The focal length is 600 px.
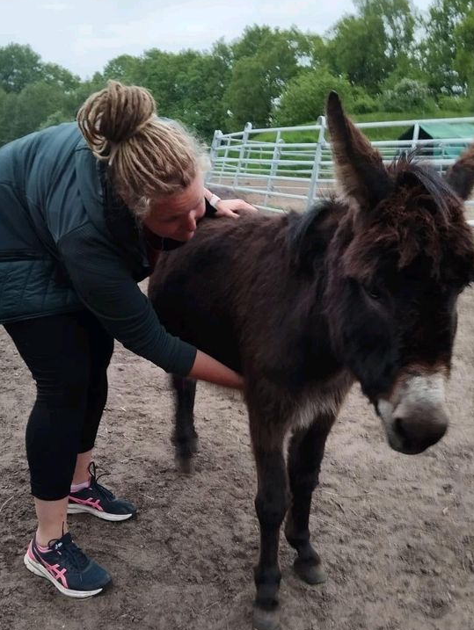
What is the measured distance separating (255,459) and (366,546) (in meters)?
0.81

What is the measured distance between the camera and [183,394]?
3516 mm

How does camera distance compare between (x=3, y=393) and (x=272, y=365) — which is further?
(x=3, y=393)

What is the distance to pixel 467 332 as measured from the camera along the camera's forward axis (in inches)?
224

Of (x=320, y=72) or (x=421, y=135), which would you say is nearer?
(x=421, y=135)

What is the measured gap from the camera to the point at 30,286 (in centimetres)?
216

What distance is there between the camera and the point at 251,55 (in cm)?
5502

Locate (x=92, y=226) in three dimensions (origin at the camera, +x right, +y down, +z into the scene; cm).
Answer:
(-47, -29, 194)

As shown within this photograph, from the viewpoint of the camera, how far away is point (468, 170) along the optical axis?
6.99ft

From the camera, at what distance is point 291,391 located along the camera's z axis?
2323 millimetres

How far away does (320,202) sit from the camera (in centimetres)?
234

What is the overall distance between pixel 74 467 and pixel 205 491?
99 centimetres

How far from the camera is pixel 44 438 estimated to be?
2297mm

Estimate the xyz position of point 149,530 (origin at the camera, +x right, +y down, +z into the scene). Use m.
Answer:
(-0.43, 1.05, 2.90)

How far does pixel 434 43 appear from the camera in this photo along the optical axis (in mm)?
51318

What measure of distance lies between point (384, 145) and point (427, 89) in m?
35.4

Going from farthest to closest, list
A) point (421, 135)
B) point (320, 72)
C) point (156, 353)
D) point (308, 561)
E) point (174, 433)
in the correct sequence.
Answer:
point (320, 72) > point (421, 135) > point (174, 433) > point (308, 561) > point (156, 353)

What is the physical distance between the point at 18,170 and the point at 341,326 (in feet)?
4.30

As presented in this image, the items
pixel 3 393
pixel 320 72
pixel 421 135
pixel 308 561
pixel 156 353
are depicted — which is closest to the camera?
pixel 156 353

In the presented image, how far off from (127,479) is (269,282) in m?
1.55

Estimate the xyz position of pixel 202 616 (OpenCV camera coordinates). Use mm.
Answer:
(-138, 1210, 2383)

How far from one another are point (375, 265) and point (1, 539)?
212 centimetres

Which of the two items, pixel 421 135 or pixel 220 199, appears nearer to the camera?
pixel 220 199
